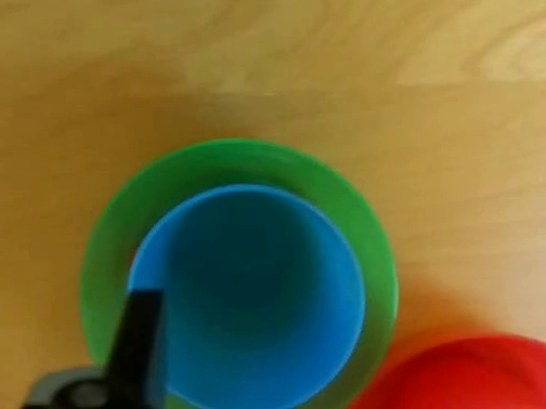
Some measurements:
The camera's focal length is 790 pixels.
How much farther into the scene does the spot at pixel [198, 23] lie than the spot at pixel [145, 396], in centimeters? 20.6 cm.
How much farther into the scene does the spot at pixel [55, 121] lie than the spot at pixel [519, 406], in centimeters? 7.5 cm.
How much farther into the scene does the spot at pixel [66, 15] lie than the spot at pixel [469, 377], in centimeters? 4.7 cm.
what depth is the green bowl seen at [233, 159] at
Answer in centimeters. 28.8 cm.
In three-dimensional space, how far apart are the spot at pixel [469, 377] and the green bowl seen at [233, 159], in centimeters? 11.3 cm.
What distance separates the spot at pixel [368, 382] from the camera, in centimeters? 29.8 cm.
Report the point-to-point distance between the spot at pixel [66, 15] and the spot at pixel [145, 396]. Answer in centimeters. 23.9 cm.
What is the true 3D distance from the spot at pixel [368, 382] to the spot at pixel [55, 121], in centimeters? 16.6 cm.
